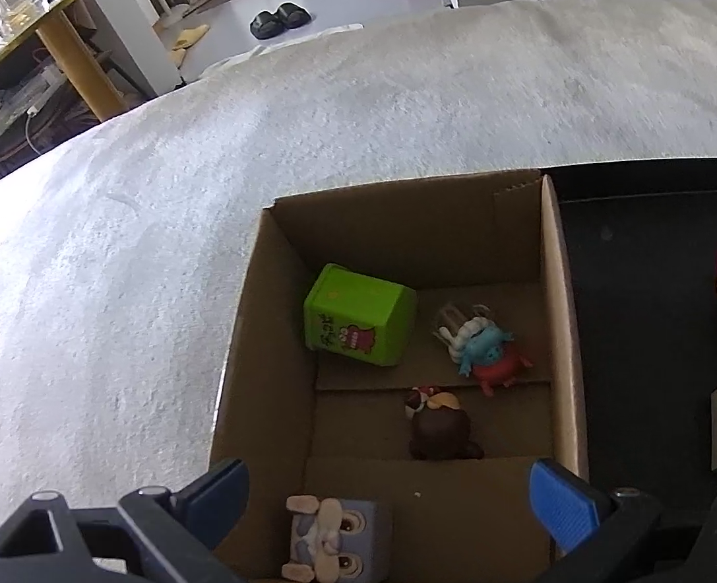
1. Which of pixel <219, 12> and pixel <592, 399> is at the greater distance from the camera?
Pixel <219, 12>
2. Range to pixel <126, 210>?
530 millimetres
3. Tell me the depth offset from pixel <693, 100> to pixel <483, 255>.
-91 millimetres
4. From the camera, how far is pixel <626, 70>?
418 millimetres
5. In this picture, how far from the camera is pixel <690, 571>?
54 millimetres
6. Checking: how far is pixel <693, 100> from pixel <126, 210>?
616 millimetres
